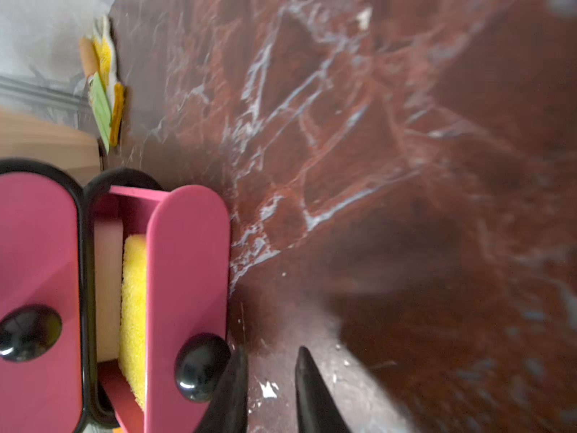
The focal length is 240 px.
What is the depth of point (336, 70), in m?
0.098
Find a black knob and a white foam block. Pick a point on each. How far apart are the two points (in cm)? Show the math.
Black knob: pixel (28, 331), depth ≈ 14.9 cm
White foam block: pixel (110, 313), depth ≈ 20.6 cm
Difference in the image plane ≈ 1.7 cm
Depth difference = 20.6 - 14.9 = 5.7 cm
Straight-line distance = sqrt(difference in the image plane^2 + depth difference^2) = sqrt(1.7^2 + 5.7^2) = 5.9 cm
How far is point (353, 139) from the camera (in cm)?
9.4
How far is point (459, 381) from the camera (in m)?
0.072
